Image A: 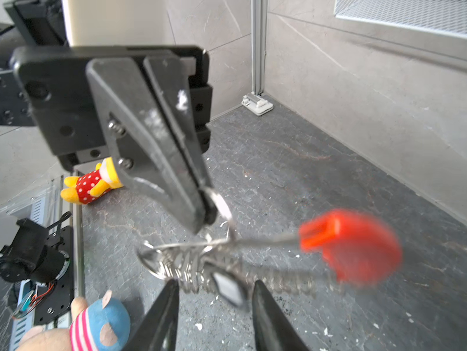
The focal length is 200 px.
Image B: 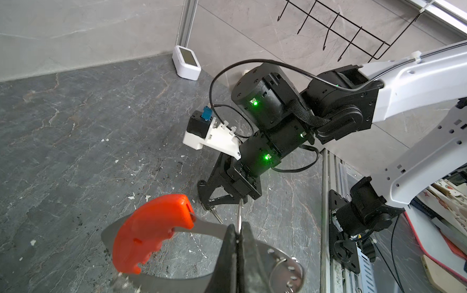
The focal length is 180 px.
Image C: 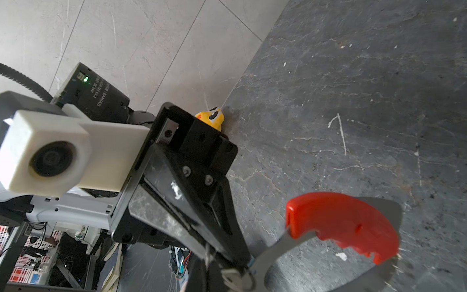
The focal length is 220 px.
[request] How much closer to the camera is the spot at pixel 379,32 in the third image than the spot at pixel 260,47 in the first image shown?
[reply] 32.3 centimeters
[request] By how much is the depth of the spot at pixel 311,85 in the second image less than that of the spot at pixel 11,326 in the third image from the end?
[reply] 9.6 centimeters
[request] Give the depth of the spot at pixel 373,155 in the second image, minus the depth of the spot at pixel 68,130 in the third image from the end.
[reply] 56.3 centimeters
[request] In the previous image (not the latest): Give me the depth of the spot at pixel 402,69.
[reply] about 21.4 centimeters
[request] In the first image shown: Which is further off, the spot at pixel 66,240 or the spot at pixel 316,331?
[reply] the spot at pixel 66,240
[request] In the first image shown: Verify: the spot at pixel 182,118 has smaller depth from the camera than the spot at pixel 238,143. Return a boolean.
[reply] true
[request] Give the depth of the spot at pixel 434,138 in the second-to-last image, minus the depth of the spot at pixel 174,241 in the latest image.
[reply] 9.2 centimeters
